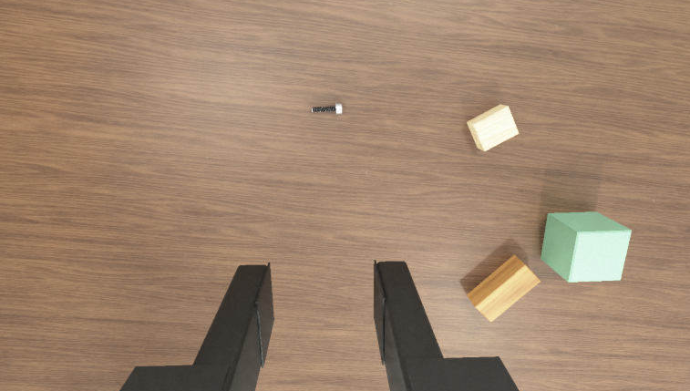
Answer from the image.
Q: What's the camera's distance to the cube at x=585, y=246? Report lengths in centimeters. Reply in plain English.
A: The cube at x=585, y=246 appears at a camera distance of 40.3 centimeters.
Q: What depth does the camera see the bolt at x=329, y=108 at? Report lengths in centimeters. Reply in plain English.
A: The bolt at x=329, y=108 appears at a camera distance of 38.8 centimeters.
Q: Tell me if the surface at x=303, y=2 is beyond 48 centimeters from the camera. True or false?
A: False
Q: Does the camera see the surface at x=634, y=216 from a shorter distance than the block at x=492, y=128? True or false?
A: False
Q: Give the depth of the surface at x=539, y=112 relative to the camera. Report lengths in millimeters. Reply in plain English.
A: The surface at x=539, y=112 lies at roughly 414 millimeters from the camera.
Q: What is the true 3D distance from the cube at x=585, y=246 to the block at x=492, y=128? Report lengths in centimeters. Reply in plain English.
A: The segment joining the cube at x=585, y=246 and the block at x=492, y=128 has a length of 14.6 centimeters.
